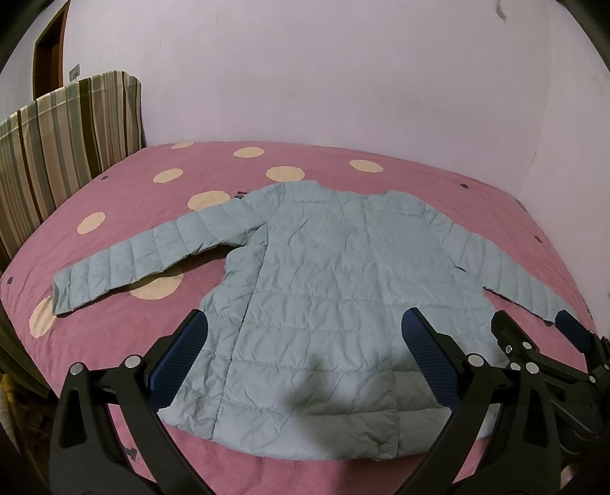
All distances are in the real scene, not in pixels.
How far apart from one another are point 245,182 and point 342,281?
0.404 m

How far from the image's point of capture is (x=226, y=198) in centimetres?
52.9

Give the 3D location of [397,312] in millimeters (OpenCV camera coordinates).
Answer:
(122, 86, 287)

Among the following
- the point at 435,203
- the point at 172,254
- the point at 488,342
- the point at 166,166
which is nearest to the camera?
the point at 488,342

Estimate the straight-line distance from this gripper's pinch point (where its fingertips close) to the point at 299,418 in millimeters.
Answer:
138

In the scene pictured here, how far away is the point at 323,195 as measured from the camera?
510mm

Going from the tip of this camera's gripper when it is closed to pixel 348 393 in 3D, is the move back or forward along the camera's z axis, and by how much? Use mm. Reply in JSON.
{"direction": "forward", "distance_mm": 71}

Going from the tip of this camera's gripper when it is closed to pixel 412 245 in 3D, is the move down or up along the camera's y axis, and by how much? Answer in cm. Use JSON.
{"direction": "up", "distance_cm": 3.9}

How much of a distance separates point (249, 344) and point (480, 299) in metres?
0.356

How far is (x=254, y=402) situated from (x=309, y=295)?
6.08 inches

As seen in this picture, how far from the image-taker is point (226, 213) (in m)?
0.450

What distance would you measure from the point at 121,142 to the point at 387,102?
1183mm

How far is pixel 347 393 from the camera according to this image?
202mm

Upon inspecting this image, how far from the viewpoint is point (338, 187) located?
59.1 cm

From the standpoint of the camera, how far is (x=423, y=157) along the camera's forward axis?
2.542ft

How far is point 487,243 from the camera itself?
16.61 inches

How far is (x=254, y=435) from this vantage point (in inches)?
6.42

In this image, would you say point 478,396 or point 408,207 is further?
point 408,207

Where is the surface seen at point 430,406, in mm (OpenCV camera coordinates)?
(134, 170, 182)

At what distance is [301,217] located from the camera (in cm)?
44.8

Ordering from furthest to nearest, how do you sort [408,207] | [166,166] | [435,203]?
[166,166]
[435,203]
[408,207]

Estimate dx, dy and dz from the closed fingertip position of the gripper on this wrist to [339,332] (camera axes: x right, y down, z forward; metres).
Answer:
(0.040, 0.066, 0.132)

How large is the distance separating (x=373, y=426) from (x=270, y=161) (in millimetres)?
718

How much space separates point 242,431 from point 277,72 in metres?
0.960

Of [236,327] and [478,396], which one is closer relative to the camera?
[478,396]

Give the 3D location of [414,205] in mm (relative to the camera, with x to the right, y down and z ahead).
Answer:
(257, -100, 506)

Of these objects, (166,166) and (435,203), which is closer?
(435,203)
